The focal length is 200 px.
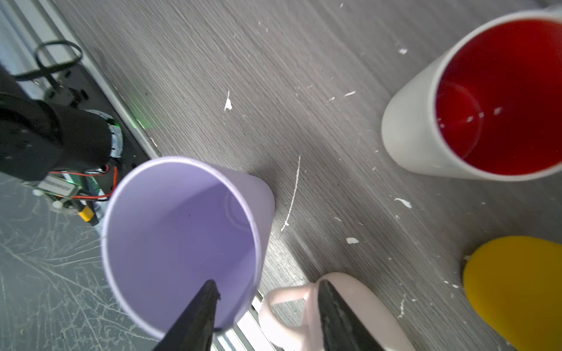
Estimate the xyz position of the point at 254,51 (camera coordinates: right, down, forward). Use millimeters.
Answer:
(-14, -127, 211)

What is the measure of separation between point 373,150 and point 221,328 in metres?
0.186

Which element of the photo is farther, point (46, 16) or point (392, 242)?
point (46, 16)

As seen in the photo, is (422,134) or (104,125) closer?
(422,134)

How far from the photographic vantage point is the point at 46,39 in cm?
25.6

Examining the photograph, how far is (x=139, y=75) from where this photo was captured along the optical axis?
0.239 metres

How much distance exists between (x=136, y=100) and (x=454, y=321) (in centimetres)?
40.8

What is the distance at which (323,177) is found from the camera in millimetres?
204

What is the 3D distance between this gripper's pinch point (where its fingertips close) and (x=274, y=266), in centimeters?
13.2

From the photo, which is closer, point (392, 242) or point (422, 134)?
point (422, 134)

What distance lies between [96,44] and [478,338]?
0.516 meters

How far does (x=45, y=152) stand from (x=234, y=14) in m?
0.216

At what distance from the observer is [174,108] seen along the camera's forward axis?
23.3cm

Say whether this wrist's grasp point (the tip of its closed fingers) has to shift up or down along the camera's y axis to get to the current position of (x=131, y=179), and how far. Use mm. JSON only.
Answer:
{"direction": "up", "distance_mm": 50}

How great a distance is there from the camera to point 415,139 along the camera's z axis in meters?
0.132

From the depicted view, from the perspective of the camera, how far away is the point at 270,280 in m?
0.220

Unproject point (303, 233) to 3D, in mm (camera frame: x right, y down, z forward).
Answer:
(37, 57, 211)

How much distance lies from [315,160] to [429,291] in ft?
0.531

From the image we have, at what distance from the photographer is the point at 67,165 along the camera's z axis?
191 mm

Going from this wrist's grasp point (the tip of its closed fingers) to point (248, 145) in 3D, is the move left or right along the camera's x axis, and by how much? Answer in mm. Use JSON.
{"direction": "left", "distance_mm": 21}

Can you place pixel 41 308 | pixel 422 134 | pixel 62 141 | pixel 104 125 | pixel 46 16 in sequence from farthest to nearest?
1. pixel 41 308
2. pixel 46 16
3. pixel 104 125
4. pixel 62 141
5. pixel 422 134

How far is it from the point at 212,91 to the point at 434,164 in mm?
213

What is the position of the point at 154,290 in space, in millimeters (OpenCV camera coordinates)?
(-65, 61, 113)

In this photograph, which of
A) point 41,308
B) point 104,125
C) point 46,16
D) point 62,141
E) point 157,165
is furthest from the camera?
point 41,308

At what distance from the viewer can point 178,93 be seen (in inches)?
9.08

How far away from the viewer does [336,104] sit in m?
0.198

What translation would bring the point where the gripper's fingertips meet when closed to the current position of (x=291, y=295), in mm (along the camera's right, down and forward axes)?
(21, 44, 73)
